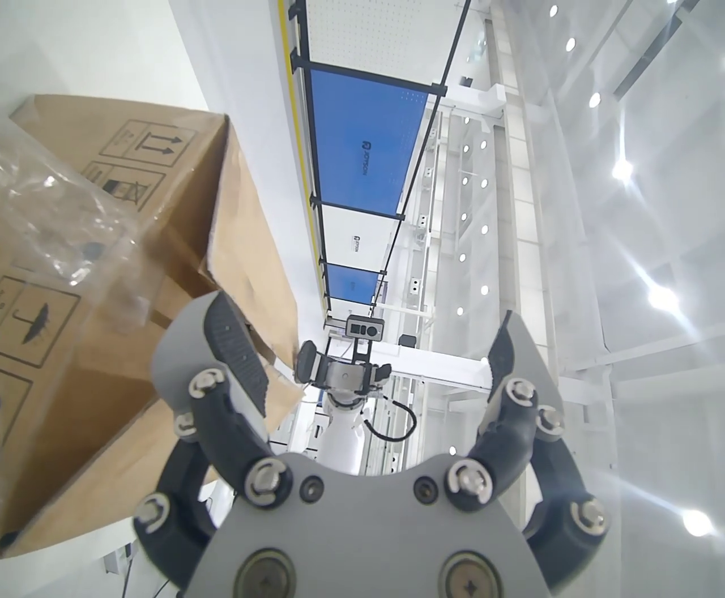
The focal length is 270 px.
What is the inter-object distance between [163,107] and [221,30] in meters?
1.590

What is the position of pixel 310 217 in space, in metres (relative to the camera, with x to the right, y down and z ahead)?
(-0.717, -1.000, 3.290)

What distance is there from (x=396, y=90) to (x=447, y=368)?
4714 mm

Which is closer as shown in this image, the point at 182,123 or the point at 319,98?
the point at 182,123

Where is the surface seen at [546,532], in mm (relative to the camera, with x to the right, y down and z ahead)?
(43, 57, 61)

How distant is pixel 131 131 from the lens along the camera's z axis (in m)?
0.153

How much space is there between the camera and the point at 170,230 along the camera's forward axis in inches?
5.56

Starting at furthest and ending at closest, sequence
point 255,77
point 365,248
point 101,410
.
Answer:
point 365,248 > point 255,77 > point 101,410

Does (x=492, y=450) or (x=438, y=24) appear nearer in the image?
(x=492, y=450)

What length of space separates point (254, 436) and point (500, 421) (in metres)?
0.068

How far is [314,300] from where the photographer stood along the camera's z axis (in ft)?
15.862

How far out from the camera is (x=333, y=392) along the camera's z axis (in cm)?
43.7

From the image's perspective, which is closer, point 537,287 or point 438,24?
point 438,24

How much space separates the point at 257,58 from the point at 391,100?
103.0 centimetres

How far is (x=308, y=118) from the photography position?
2283 millimetres

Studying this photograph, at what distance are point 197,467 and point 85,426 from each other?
0.086 m

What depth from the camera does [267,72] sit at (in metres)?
1.645

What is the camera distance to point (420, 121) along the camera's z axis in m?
2.204

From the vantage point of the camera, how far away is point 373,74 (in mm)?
1939

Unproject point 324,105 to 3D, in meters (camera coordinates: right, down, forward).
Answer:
(-0.374, -1.607, 2.187)

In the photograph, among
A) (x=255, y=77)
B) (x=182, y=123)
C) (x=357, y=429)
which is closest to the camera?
(x=182, y=123)

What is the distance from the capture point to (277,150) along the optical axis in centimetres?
204.8

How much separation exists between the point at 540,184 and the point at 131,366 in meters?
7.354
